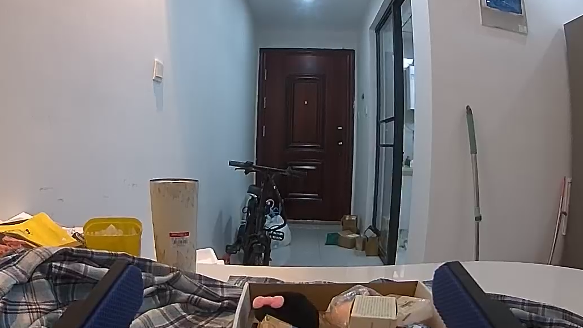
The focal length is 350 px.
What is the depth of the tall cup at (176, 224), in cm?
56.0
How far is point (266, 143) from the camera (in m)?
4.329
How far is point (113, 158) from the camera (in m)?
1.084
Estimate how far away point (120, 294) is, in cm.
8.9
